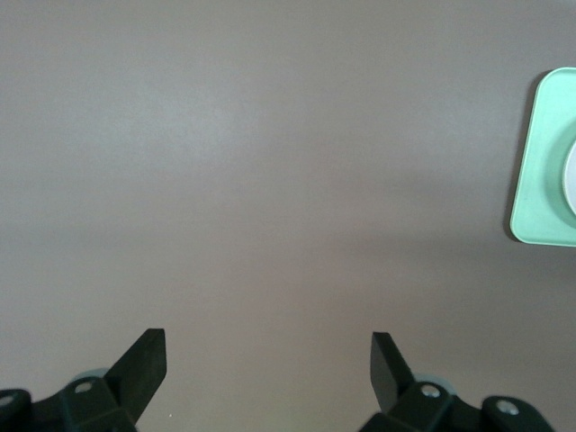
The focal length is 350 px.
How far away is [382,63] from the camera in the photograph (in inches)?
20.58

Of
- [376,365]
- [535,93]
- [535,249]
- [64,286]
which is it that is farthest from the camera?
[64,286]

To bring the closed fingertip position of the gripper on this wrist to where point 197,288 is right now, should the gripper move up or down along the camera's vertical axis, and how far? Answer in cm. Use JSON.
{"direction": "down", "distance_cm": 5.6}

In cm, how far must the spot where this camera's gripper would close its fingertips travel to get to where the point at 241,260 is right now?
43.1

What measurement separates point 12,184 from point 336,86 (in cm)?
55.7

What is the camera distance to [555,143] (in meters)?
0.533

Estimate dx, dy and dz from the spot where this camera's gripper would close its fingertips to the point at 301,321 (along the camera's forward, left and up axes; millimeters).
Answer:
(442, -28, -115)

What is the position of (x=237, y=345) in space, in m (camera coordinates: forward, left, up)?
(0.620, 0.096, -0.223)

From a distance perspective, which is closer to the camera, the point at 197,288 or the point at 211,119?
the point at 211,119

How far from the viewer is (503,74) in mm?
519

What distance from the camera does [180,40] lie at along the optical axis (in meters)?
0.526

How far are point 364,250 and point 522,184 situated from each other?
0.879 feet

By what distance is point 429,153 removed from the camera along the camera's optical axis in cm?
54.5

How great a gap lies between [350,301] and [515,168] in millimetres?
338

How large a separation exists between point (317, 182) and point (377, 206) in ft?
0.345

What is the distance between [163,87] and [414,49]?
1.270 ft

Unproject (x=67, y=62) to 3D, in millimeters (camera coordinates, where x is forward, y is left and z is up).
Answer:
(539, 349, 245)

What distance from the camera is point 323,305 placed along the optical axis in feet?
1.964

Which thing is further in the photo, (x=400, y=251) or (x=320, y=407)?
(x=320, y=407)

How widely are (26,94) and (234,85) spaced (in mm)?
333

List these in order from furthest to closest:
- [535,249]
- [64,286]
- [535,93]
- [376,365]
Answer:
[64,286]
[535,249]
[535,93]
[376,365]

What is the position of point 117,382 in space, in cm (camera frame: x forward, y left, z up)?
(11.4, 5.7, -5.3)

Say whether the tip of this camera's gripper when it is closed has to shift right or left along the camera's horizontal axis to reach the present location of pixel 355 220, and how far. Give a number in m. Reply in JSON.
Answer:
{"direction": "right", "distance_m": 0.115}

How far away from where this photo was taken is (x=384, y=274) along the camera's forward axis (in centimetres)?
58.4

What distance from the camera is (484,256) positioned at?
573 mm

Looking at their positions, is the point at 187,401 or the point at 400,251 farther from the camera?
the point at 187,401

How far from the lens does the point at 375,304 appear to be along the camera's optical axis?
23.43 inches
